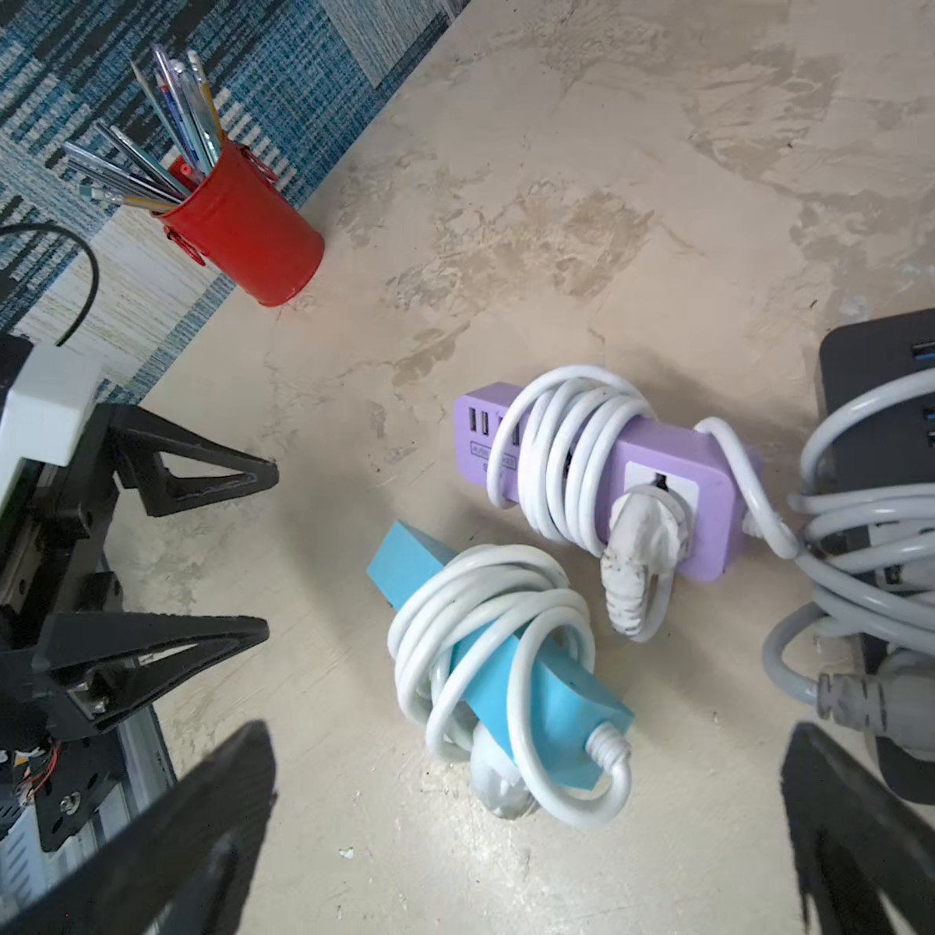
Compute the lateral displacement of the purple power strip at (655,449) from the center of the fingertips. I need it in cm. 5.1cm right.
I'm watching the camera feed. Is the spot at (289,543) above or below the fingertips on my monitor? Above.
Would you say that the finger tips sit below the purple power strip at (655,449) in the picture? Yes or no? Yes.
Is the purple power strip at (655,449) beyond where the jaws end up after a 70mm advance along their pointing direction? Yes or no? yes
